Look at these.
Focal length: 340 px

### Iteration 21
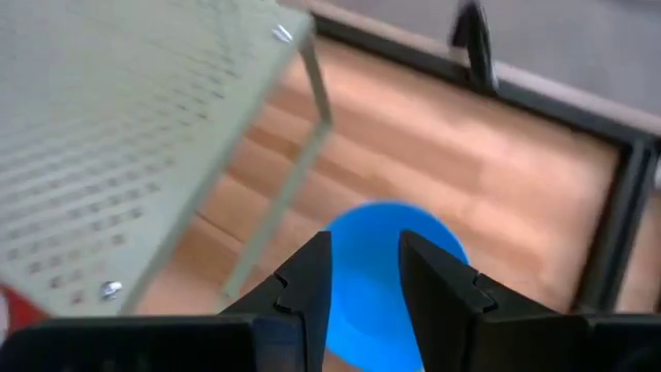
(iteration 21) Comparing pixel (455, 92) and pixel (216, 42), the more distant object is pixel (455, 92).

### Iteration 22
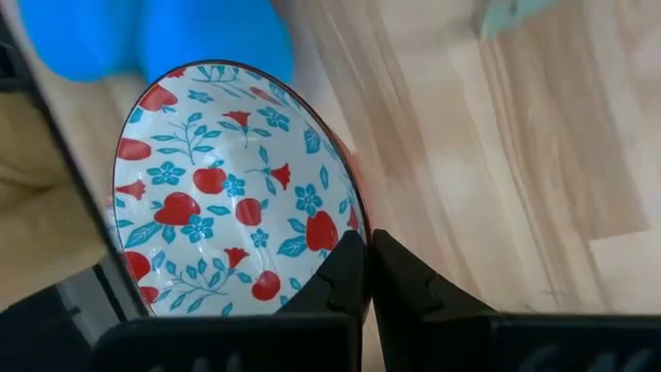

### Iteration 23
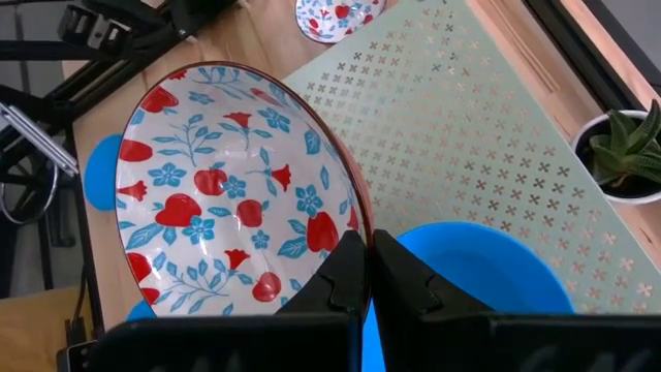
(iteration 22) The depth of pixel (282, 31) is 25.2 centimetres.

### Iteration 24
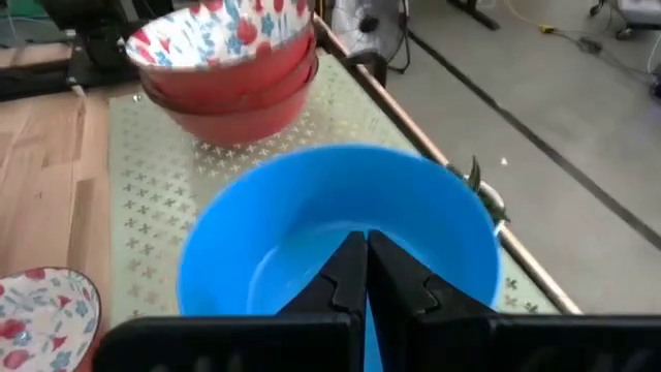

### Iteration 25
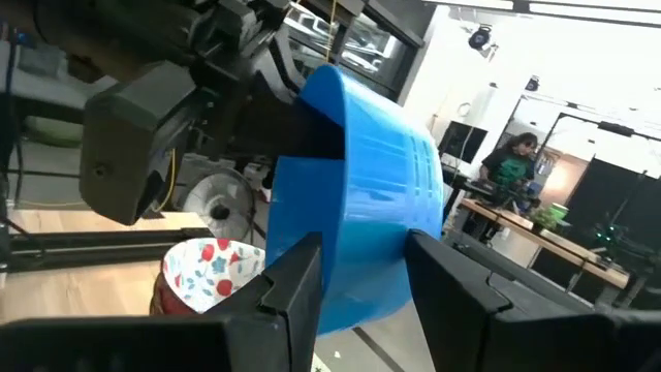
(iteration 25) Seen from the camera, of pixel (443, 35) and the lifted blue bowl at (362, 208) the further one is pixel (443, 35).
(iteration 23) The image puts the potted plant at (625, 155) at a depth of 25.7 centimetres.
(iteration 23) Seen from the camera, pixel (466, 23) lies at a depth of 25.9 centimetres.
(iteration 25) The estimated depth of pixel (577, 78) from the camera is 425.7 centimetres.
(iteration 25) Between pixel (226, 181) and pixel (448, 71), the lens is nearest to pixel (226, 181).
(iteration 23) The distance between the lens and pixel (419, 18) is 27.4 centimetres.
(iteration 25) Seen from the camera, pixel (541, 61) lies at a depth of 444.0 centimetres.
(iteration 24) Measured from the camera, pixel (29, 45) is 61.9 centimetres away.
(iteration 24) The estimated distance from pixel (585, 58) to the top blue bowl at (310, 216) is 306.1 centimetres.
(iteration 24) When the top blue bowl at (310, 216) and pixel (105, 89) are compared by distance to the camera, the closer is the top blue bowl at (310, 216).
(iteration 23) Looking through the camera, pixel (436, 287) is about 6.7 centimetres away.
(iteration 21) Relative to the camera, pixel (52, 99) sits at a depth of 21.1 centimetres.
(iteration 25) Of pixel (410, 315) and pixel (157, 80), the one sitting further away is pixel (410, 315).
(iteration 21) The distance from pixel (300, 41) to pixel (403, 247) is 16.6 centimetres.
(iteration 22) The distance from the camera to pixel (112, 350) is 3.6 centimetres.
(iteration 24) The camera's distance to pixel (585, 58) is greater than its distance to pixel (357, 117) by 194.4 centimetres.
